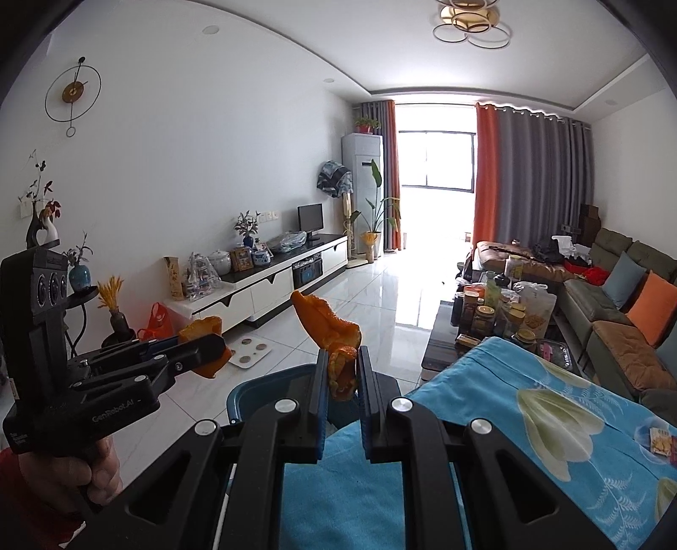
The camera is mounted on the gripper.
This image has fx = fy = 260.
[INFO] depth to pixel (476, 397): 0.29 metres
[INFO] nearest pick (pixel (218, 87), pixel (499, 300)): pixel (499, 300)
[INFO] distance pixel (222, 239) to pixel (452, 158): 3.34 metres
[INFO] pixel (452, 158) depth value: 3.26 metres
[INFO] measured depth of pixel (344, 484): 0.20 metres
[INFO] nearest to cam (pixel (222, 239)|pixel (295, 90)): pixel (222, 239)
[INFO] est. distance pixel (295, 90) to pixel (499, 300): 2.86 metres
